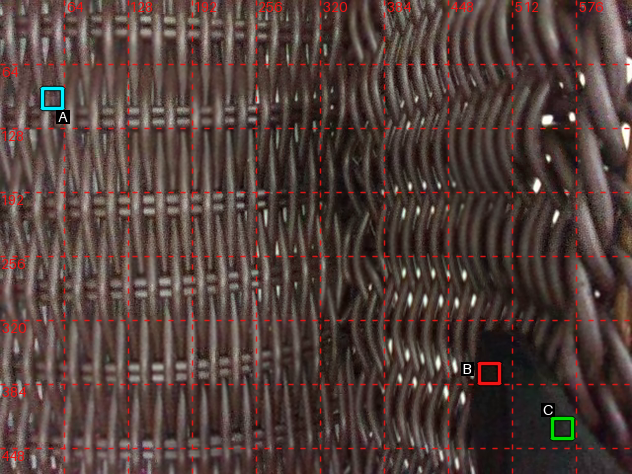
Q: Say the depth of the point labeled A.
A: I'd say 8.2 inches.
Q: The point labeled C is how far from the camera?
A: That's 3.4 inches.
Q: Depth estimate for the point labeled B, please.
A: Somewhere near 4.3 inches.
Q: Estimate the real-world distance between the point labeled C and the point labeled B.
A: They're about 0.9 inches apart.
